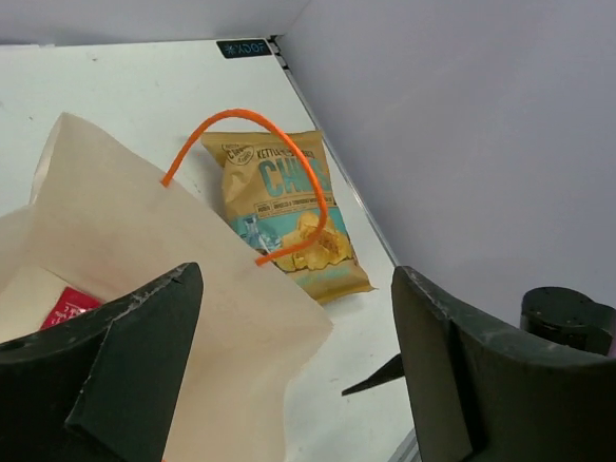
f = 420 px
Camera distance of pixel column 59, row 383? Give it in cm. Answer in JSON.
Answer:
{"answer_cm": 6.8}
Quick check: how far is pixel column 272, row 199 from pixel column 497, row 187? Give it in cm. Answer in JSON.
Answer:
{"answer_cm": 35.0}
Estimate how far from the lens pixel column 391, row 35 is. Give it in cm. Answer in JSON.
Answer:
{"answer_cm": 65.3}
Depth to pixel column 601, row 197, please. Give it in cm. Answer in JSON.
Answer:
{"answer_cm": 54.9}
